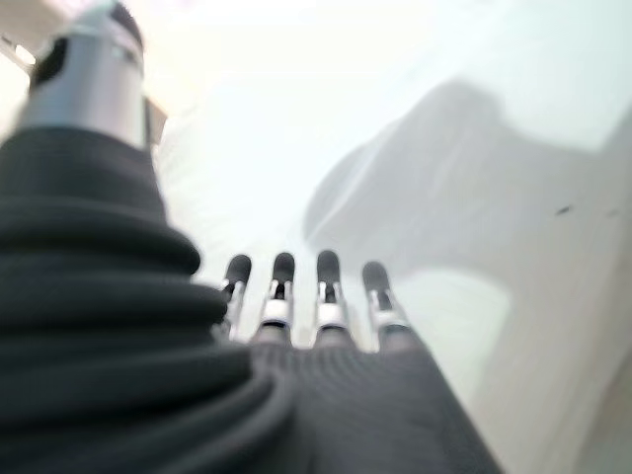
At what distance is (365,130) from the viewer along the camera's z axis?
0.355 meters

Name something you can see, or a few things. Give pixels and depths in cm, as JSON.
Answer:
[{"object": "white cloth", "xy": [415, 178], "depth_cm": 25.7}]

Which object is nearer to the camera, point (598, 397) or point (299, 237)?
point (598, 397)

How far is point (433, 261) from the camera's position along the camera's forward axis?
0.255m

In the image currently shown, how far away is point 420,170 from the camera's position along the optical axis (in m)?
0.257

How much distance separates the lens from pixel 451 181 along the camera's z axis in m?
0.265

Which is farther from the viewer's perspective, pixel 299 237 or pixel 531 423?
pixel 299 237

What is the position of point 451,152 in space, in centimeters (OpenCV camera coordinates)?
(14.2, -7.5, 25.5)

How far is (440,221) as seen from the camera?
0.855ft

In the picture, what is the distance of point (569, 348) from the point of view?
21.2 cm

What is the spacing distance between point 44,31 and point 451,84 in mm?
2884

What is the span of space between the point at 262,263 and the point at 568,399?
28.4 centimetres

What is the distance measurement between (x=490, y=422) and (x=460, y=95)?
27.6 cm

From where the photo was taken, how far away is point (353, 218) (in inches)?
10.51

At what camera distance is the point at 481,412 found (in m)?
0.220

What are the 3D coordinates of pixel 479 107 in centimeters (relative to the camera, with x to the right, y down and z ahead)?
(17.4, -11.9, 26.7)
